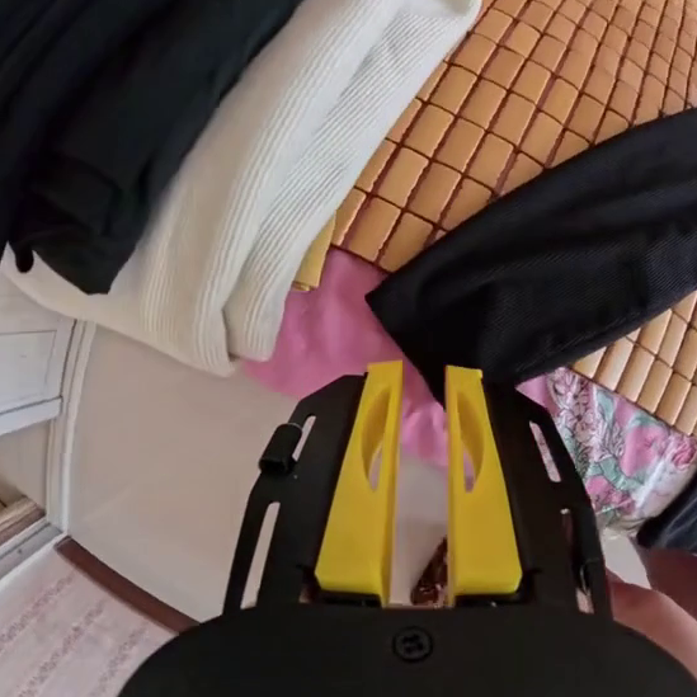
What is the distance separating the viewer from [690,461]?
196 mm

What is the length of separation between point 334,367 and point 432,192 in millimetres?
130

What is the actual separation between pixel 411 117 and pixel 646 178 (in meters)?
0.173

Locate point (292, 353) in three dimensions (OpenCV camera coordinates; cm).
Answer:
(-3.9, 0.3, 24.7)

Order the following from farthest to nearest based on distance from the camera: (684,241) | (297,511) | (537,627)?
(684,241)
(297,511)
(537,627)

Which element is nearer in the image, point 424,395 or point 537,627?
point 537,627

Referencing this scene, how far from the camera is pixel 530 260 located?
19.8cm

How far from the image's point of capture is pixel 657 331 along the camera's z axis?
192mm

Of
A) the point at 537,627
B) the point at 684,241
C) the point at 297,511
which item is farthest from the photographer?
the point at 684,241

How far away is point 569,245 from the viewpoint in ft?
0.632

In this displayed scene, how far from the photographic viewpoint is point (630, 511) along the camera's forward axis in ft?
0.717

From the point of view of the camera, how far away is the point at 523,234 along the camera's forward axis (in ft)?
0.646

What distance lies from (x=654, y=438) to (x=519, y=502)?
0.240 metres

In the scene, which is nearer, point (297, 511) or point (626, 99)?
point (297, 511)

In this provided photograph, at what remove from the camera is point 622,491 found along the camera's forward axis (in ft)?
0.703

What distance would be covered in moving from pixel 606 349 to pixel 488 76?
21.0 centimetres

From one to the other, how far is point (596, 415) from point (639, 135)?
0.215 m

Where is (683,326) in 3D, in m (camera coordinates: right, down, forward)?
(0.246, -0.020, 0.187)

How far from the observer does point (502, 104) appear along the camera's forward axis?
0.194m

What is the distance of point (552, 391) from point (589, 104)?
216 millimetres

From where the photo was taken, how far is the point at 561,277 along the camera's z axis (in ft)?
0.643

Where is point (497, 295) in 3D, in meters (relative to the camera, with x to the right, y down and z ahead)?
(0.090, -0.034, 0.204)

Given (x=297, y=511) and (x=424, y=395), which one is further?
(x=424, y=395)
